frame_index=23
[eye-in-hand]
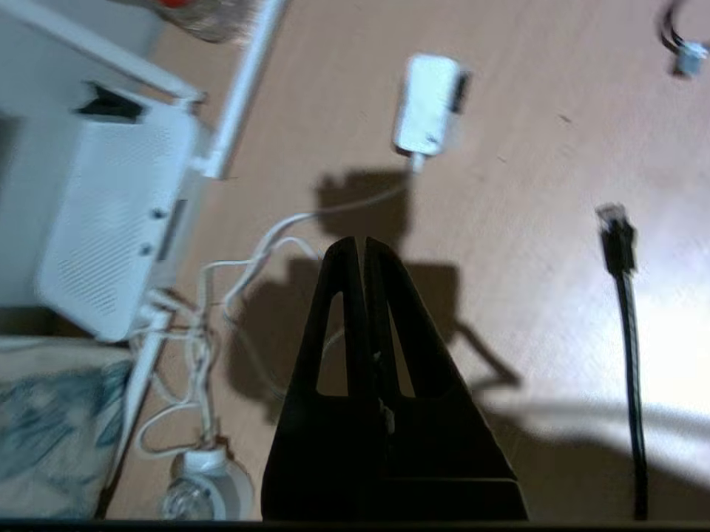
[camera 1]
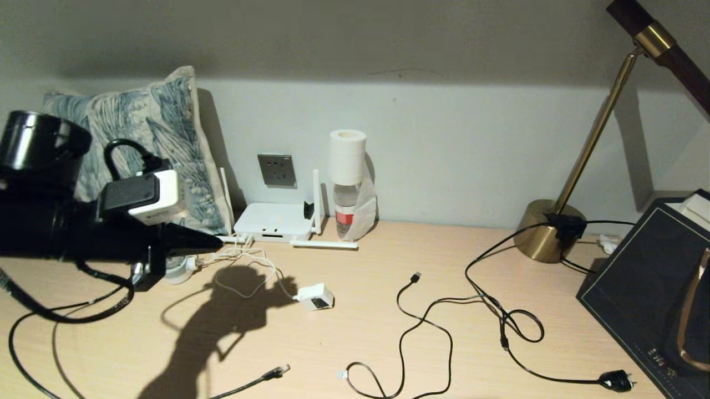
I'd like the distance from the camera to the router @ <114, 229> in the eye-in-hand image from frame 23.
Along the camera's viewing axis, the router @ <114, 229> in the eye-in-hand image from frame 23 is 40.2 centimetres out.
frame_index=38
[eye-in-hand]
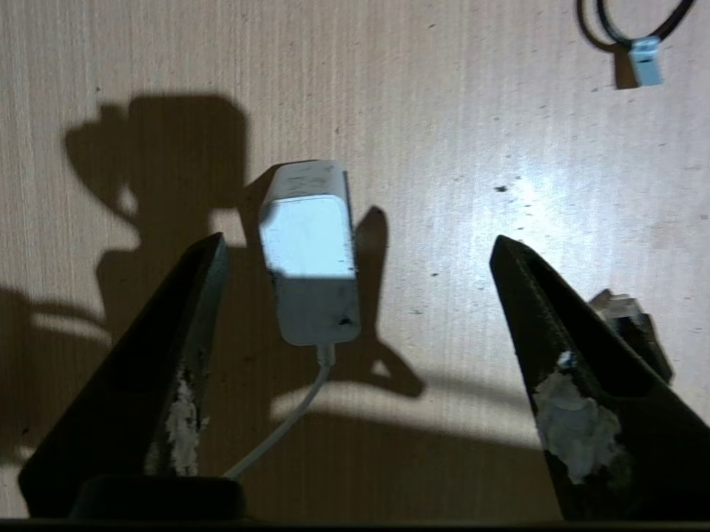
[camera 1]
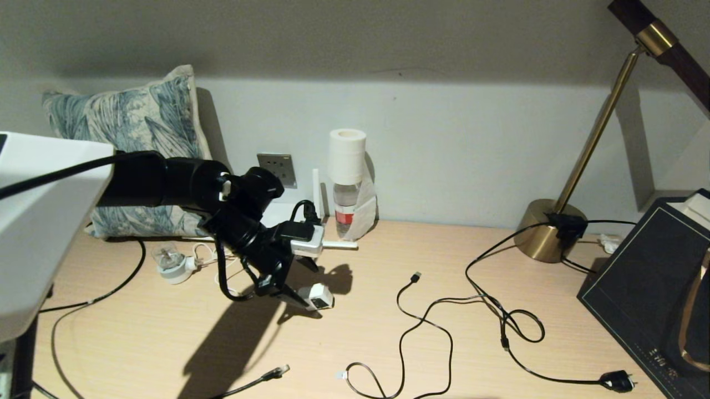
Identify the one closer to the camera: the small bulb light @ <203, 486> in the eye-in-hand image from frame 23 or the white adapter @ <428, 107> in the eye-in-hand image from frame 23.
Comparing the small bulb light @ <203, 486> in the eye-in-hand image from frame 23 with the white adapter @ <428, 107> in the eye-in-hand image from frame 23, the nearer to the camera is the white adapter.
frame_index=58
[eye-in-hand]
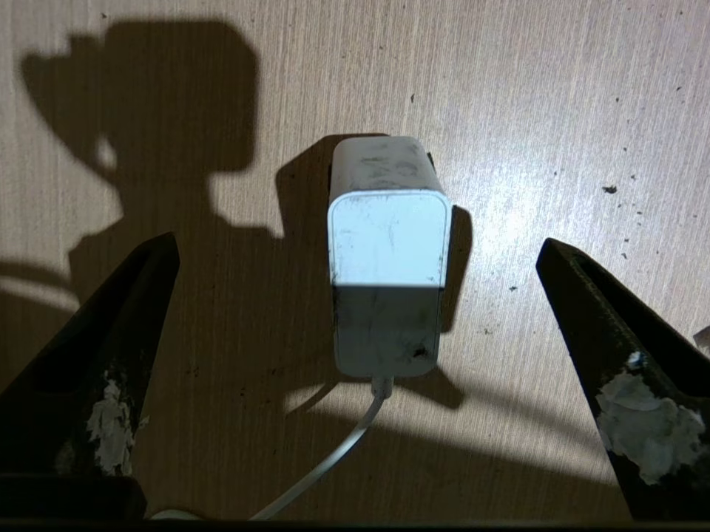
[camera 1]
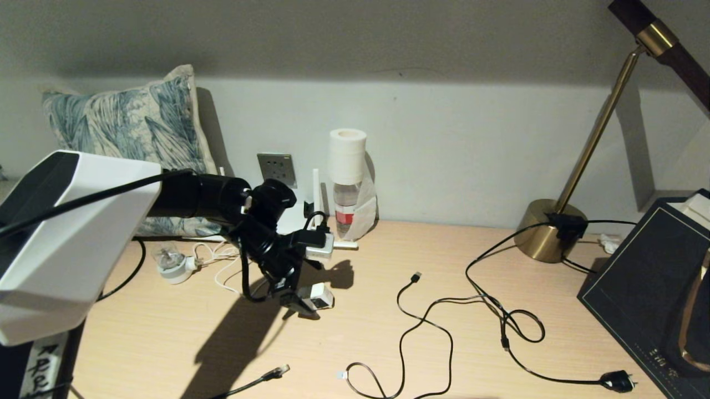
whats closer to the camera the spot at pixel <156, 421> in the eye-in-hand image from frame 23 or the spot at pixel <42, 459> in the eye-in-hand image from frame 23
Comparing the spot at pixel <156, 421> in the eye-in-hand image from frame 23 with the spot at pixel <42, 459> in the eye-in-hand image from frame 23, the nearer to the camera is the spot at pixel <42, 459> in the eye-in-hand image from frame 23.
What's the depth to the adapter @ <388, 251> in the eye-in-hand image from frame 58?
By my estimate, the adapter @ <388, 251> in the eye-in-hand image from frame 58 is 11.2 centimetres from the camera.
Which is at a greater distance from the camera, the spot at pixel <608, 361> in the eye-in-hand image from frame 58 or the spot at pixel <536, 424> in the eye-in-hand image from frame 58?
Given the spot at pixel <608, 361> in the eye-in-hand image from frame 58 and the spot at pixel <536, 424> in the eye-in-hand image from frame 58, the farther one from the lens is the spot at pixel <536, 424> in the eye-in-hand image from frame 58.
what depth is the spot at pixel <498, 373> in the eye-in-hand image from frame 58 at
The camera's distance to the spot at pixel <498, 373> in the eye-in-hand image from frame 58 comes out to 17.5 centimetres.
